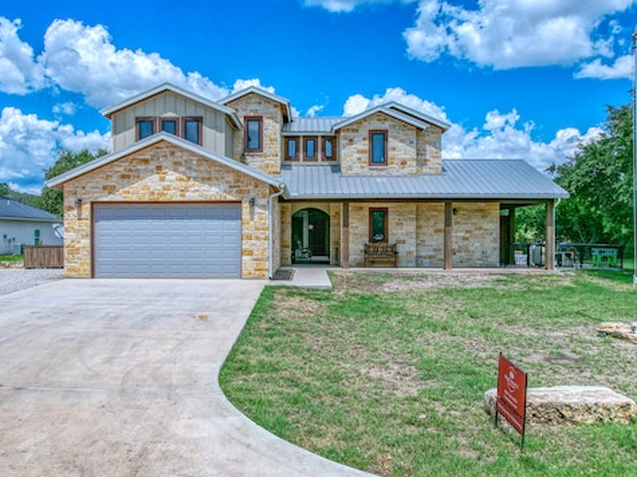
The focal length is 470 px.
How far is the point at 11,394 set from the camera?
15.8 feet

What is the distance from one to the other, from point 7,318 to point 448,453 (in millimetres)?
8276

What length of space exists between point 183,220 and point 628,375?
11890 millimetres

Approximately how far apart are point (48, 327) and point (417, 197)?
13.3 metres

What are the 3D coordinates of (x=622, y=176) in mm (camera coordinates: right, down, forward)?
(10781, -2227, 17426)

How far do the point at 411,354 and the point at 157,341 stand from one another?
12.5 feet

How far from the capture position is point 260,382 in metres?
5.45

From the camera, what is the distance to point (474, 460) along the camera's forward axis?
3.76 metres

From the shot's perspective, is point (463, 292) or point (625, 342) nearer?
point (625, 342)

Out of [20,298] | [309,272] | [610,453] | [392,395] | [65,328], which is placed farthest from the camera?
[309,272]

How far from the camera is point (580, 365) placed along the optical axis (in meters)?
6.47

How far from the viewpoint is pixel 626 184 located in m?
16.8

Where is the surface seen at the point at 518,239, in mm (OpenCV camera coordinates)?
(16878, 31, 41183)

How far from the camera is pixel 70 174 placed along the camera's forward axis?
14.1 metres

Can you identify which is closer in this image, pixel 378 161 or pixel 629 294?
pixel 629 294

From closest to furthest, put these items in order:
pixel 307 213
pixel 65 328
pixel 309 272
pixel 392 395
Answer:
pixel 392 395, pixel 65 328, pixel 309 272, pixel 307 213

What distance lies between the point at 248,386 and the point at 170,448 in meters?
1.58

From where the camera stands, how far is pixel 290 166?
20654 mm

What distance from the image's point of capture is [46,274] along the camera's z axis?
16.2 metres

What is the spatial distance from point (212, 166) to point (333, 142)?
26.8 feet

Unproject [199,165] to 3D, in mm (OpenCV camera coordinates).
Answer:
(-3681, -2253, 14374)

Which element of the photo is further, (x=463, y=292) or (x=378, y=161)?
(x=378, y=161)

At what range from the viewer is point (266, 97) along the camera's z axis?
19.5 meters
